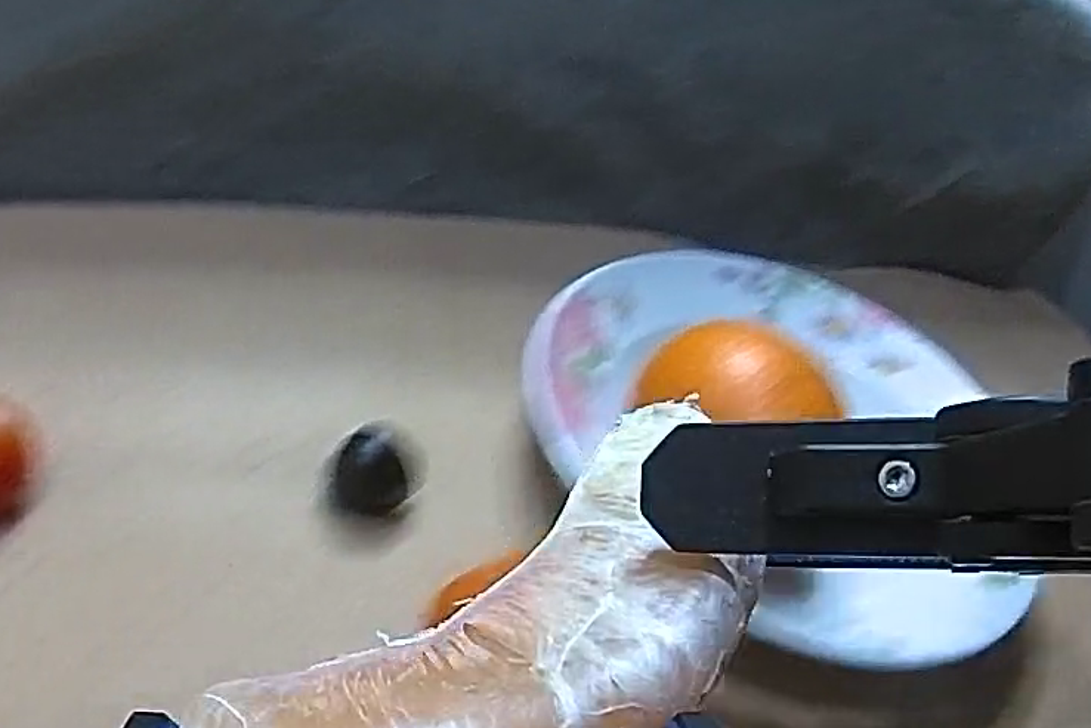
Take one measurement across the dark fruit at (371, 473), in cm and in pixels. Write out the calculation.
True size ≈ 2.4 cm
Edge pixels: (339, 506), (403, 443)
Size in pixels = √((403 - 339)² + (506 - 443)²) = 90 px
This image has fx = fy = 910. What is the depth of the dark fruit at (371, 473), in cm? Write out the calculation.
Depth = focal length · true size / size in pixels = 910 · 2.4 / 90 = 24.3 cm
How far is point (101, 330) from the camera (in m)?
0.27
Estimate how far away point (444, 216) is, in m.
0.37
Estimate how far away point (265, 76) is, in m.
0.31
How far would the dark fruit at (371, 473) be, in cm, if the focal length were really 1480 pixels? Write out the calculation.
Depth = focal length · true size / size in pixels = 1480 · 2.4 / 90 = 39.5 cm
